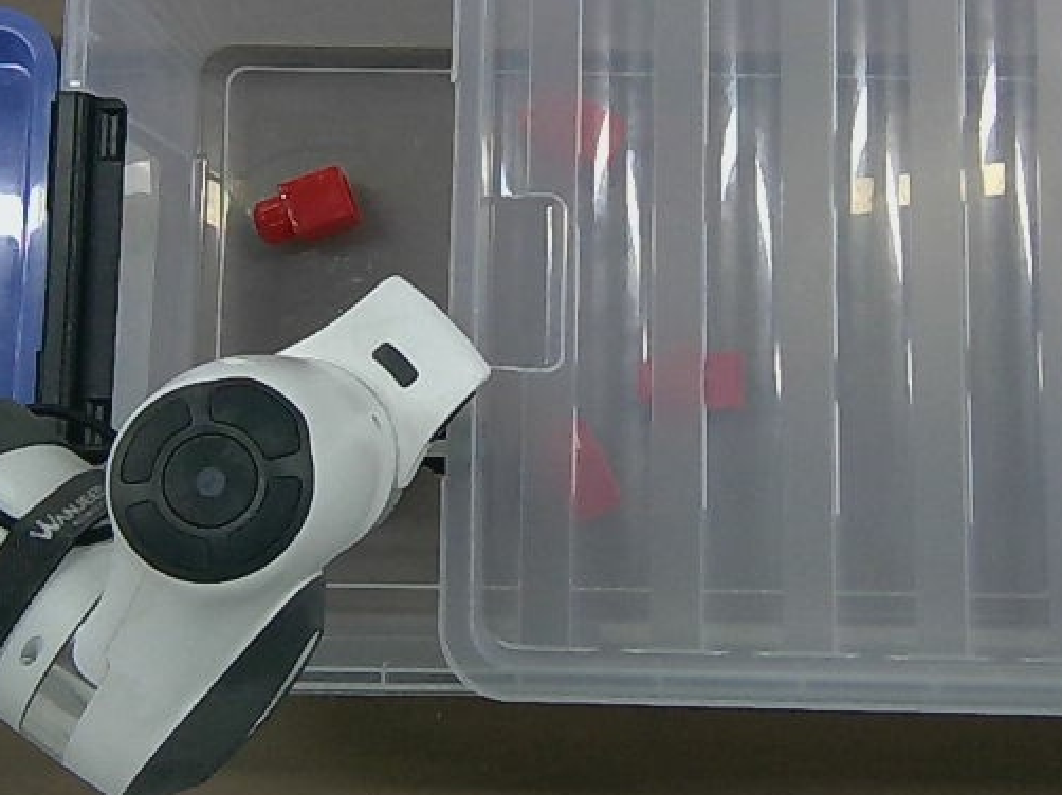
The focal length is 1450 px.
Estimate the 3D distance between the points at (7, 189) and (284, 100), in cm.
17.2
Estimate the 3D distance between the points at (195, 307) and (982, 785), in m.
0.53
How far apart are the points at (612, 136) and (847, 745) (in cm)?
37.4
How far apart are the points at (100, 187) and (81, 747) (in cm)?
28.3
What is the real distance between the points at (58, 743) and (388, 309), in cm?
22.2
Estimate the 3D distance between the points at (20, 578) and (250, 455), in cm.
10.4
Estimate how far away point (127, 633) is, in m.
0.51
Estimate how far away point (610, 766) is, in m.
0.83
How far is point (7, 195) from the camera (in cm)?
85.8
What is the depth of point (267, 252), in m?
0.86
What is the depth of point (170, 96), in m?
0.87
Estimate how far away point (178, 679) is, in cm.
51.3
